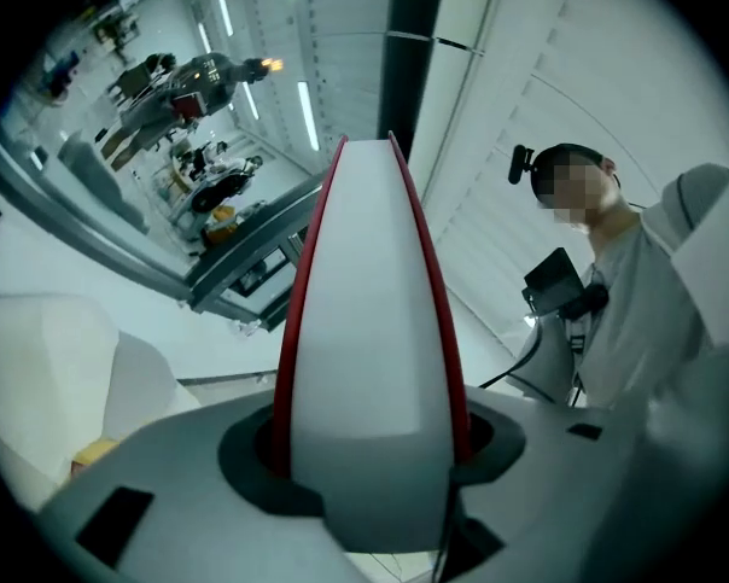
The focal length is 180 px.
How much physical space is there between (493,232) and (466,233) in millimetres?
375

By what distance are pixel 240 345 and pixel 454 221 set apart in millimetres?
2598

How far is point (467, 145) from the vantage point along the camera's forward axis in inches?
43.75

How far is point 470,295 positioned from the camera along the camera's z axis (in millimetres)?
2714

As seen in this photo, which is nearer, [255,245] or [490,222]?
[255,245]

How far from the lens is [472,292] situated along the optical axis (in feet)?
8.94

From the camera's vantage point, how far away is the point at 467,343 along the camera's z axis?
8.268 feet

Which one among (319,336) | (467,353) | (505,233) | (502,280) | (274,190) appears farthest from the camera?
(274,190)

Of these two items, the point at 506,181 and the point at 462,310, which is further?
the point at 462,310

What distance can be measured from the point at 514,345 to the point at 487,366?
56.6 cm

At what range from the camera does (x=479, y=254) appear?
7.049 ft

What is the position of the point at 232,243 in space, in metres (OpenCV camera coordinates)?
(-0.752, -0.273, 0.895)

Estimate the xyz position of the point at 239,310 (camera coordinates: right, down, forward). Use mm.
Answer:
(-985, 153, 1283)

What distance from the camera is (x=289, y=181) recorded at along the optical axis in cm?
381.5

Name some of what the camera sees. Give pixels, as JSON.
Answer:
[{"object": "book", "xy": [367, 344]}]

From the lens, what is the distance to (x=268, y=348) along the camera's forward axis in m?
1.44

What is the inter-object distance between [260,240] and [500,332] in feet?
10.68

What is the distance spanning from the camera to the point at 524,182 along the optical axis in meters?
1.15
